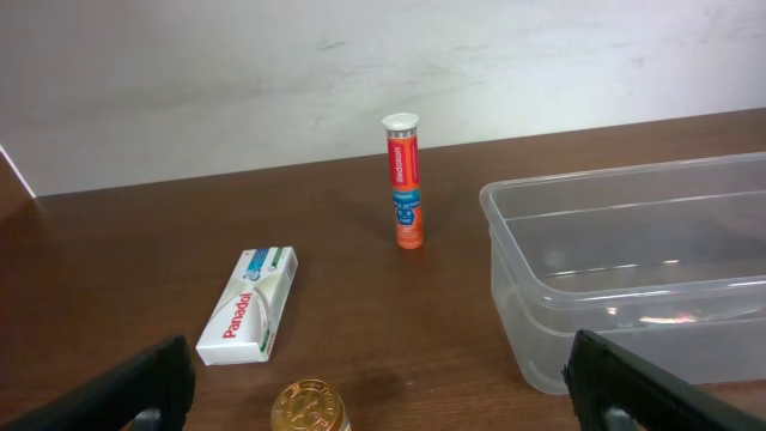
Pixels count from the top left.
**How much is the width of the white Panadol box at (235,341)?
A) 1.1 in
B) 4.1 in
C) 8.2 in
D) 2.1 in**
D) 2.1 in

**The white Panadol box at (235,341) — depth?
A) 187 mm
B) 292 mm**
B) 292 mm

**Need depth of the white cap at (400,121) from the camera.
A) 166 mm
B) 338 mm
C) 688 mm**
B) 338 mm

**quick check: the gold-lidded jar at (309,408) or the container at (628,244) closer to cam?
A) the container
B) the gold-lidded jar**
B) the gold-lidded jar

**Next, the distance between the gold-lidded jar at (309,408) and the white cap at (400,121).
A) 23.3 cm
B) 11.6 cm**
A) 23.3 cm

